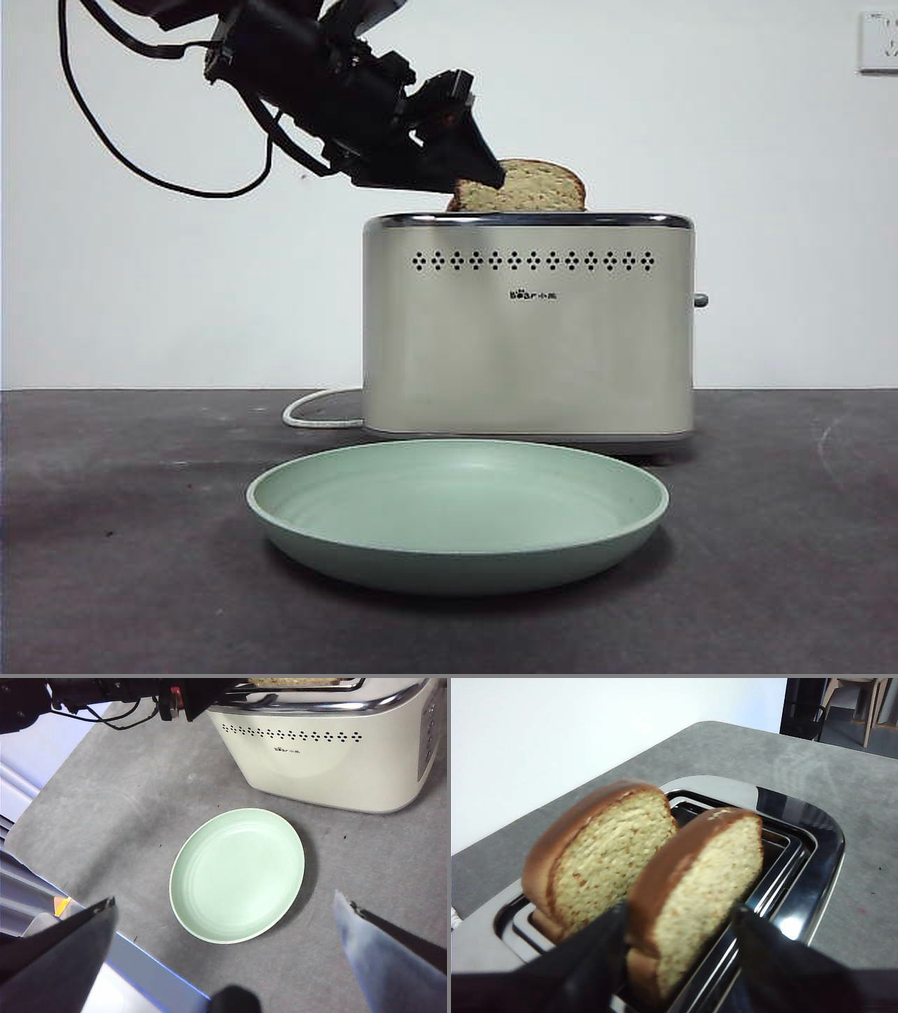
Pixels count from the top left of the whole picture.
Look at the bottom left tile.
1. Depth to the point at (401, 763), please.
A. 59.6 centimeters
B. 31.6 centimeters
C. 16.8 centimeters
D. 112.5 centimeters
B. 31.6 centimeters
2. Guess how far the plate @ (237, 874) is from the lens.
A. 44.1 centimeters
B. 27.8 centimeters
A. 44.1 centimeters
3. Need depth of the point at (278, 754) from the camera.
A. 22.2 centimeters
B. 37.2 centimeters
B. 37.2 centimeters
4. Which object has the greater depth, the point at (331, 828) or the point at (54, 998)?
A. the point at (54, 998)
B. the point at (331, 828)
B. the point at (331, 828)
